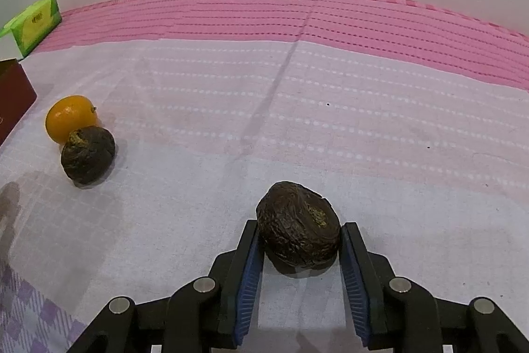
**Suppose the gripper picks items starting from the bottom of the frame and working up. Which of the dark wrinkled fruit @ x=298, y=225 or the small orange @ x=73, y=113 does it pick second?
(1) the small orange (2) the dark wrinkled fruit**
1

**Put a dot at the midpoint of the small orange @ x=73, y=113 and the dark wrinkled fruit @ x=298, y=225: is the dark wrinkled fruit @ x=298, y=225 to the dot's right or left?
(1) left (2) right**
2

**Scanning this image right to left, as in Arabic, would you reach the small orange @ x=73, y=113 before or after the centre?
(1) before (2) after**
2

